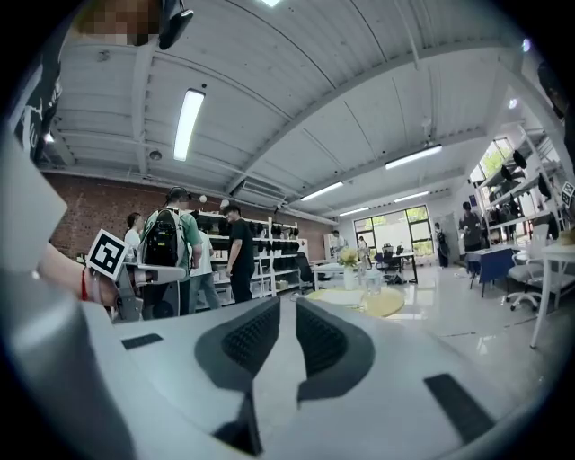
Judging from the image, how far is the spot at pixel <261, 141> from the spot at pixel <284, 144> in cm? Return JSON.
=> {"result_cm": 41}
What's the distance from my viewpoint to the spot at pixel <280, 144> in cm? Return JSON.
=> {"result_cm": 194}
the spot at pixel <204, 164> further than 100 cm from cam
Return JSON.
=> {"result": true}
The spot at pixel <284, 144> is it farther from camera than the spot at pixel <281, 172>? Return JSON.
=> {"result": false}
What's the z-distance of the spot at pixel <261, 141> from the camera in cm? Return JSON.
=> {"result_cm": 208}
